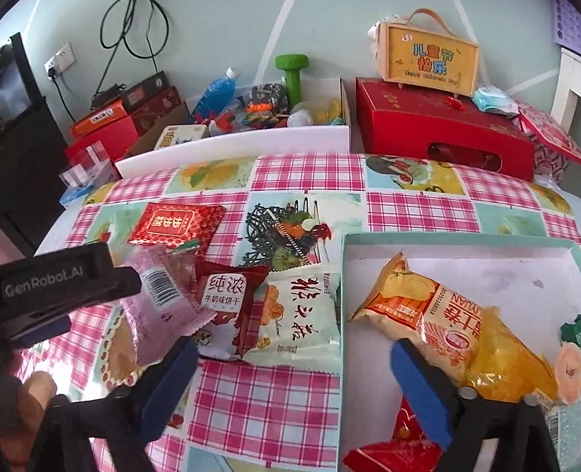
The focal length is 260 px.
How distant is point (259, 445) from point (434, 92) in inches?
24.14

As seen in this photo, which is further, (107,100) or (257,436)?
(107,100)

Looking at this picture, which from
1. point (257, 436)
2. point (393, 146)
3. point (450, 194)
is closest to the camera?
point (257, 436)

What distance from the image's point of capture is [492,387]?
82 mm

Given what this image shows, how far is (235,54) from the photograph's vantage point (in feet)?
1.620

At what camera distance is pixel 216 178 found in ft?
0.989

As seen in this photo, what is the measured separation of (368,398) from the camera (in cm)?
13.7

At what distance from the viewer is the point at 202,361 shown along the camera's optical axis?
17.0cm

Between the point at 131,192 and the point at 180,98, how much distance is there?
419 mm

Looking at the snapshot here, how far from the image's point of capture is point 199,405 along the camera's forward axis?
0.146 meters

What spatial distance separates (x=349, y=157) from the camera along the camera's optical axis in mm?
298

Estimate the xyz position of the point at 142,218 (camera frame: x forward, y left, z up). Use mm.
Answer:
(279, 182, 26)

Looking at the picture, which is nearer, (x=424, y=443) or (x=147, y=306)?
(x=424, y=443)

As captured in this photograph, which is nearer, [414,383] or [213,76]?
[414,383]

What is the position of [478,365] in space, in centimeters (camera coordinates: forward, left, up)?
(9.7, -10.2, -6.6)

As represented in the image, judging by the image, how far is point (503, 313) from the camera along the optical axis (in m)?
0.153

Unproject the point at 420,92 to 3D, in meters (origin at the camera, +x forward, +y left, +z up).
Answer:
(0.406, -0.255, 0.297)

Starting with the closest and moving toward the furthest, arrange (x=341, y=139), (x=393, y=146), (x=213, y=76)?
(x=341, y=139) → (x=393, y=146) → (x=213, y=76)

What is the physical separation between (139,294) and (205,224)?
11.3cm

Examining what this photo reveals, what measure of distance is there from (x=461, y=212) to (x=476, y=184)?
0.063 meters

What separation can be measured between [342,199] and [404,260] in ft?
0.338

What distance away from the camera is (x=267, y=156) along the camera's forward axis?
319mm

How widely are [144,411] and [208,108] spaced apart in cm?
60.5
